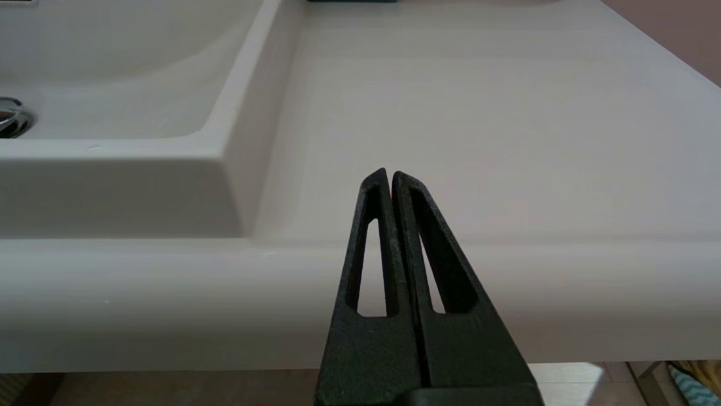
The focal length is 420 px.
Measure the straight-line distance from the basin at pixel [106, 63] to the counter at pixel [466, 107]. (in cm)
=> 38.4 cm
The spot at [223, 70]: how much farther than the counter at pixel [466, 107]? (in cm)
=> 8.3 cm
Let me know the depth of the basin at pixel [106, 63]. (in cm)
=> 44.9 cm
